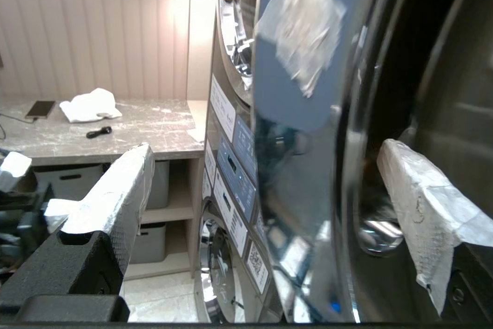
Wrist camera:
Quick question, how long is the white cloth? Use metres. Just the number.
0.21
Quick one: depth of the phone? Use metres. Just the number.
1.29
Camera distance of the marble counter? Use metres. Just the number.
1.26
